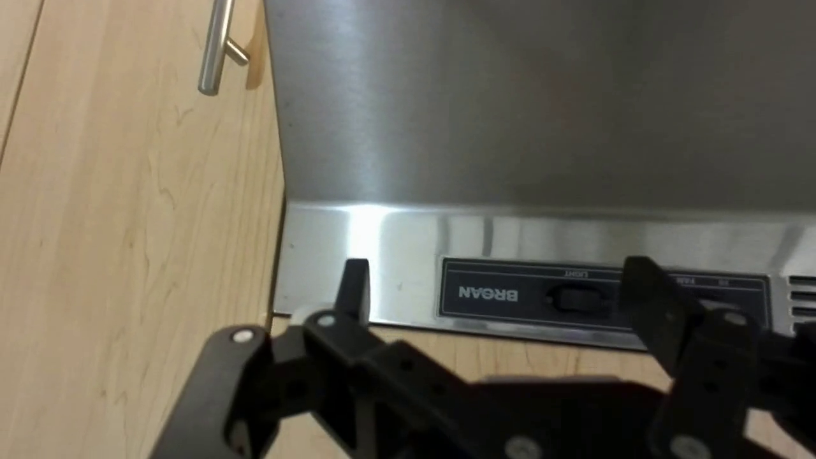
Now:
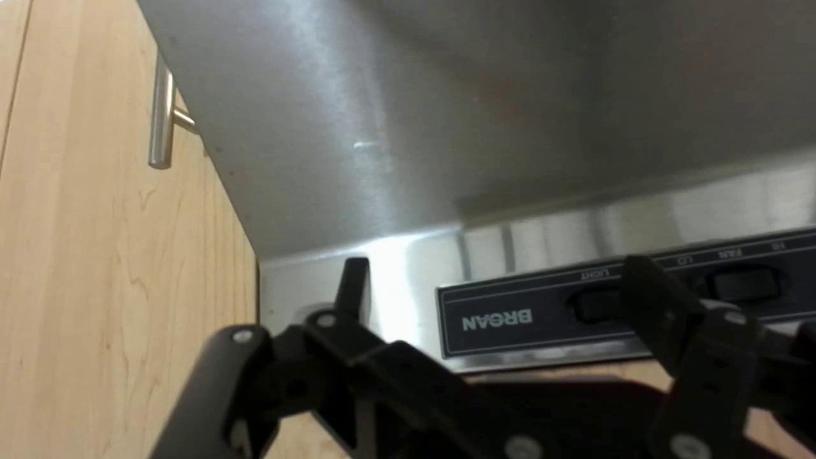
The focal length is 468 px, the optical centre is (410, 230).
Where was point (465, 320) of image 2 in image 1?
[462, 288]
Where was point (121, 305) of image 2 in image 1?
[147, 210]
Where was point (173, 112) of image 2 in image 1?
[226, 43]
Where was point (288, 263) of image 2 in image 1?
[314, 207]
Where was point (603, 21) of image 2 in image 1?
[639, 82]
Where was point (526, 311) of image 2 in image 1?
[514, 292]
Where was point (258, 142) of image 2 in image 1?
[324, 106]
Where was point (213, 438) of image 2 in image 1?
on the gripper
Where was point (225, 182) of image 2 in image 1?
[282, 131]
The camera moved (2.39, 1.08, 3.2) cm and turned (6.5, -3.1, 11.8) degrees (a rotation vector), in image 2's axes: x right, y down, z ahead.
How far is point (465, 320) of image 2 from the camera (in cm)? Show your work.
In image 1: (462, 288)
Lens distortion: small
Corrected for the turn = (462, 288) rotated by (-6.5, 3.1, -11.8) degrees = (506, 328)
Disparity in x = 506 - 465 = 41 px
Pixels from centre = 506 - 410 = 96 px
Depth = (focal length * move right - pixels from centre * move ahead) / disparity = (468 * 2.39 - 96 * 3.2) / 41 = (1118.52 - 307.2) / 41 = 811.32 / 41 = 19.8 cm
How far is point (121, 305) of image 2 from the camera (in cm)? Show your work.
In image 1: (147, 210)
Lens distortion: small
Corrected for the turn = (147, 210) rotated by (-6.5, 3.1, -11.8) degrees = (184, 313)
Disparity in x = 184 - 121 = 63 px
Pixels from centre = 184 - 410 = -226 px
Depth = (focal length * move right - pixels from centre * move ahead) / disparity = (468 * 2.39 - (-226) * 3.2) / 63 = (1118.52 - (-723.2)) / 63 = 1841.72 / 63 = 29.2 cm
